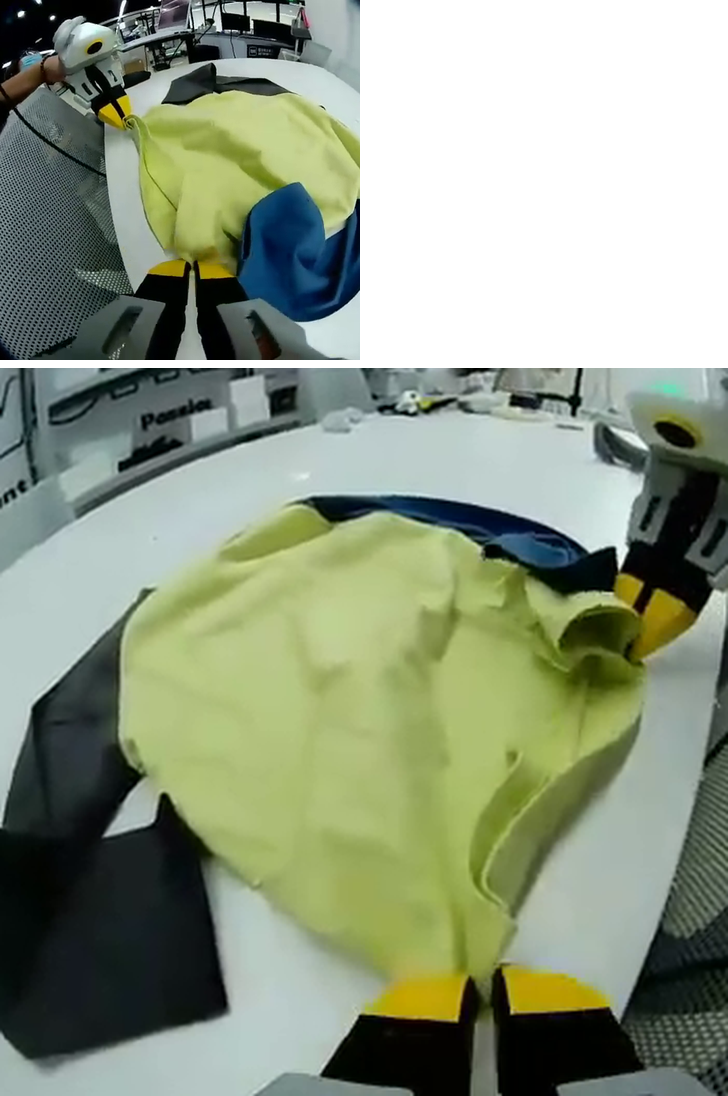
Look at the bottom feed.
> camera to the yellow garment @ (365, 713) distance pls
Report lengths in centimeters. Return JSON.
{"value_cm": 18.2}
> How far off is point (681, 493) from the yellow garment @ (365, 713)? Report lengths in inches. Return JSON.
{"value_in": 8.3}
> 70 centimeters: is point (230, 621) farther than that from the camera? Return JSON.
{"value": false}
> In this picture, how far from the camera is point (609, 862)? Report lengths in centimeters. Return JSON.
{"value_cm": 14.5}
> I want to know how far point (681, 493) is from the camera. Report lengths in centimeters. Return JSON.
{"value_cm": 17.2}
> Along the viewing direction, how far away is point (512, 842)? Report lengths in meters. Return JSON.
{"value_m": 0.140}
